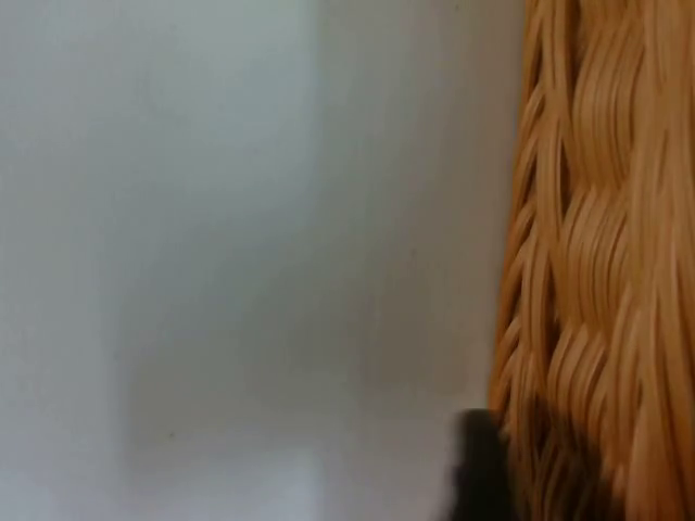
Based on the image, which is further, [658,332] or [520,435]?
[520,435]

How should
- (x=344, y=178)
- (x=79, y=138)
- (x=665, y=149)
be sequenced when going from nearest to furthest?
(x=665, y=149) → (x=79, y=138) → (x=344, y=178)

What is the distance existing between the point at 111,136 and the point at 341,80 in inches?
1.66

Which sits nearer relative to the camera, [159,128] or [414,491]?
[159,128]

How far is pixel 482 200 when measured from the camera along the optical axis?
5.44 inches

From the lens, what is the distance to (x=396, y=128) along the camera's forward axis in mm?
130

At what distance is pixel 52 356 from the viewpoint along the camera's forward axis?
10.9 cm

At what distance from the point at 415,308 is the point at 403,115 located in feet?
0.127

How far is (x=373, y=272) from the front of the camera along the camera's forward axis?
0.132m

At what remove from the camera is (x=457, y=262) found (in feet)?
0.454

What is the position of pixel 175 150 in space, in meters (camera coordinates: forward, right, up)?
(0.113, -0.030, 0.021)

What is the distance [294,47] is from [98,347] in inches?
2.44

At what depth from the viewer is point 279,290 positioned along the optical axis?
0.411 feet

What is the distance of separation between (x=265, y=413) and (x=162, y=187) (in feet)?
0.153

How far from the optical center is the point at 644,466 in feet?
0.296

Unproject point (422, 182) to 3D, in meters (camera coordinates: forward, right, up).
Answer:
(0.133, 0.014, 0.018)

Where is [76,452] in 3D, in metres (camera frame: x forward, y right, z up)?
(0.113, -0.046, -0.030)

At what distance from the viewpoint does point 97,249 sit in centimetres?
11.0

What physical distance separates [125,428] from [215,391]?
0.016m

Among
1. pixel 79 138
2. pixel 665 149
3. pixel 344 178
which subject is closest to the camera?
pixel 665 149

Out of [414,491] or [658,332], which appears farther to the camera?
[414,491]

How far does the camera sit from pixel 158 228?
114 millimetres

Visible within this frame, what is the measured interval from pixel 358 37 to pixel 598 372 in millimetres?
72
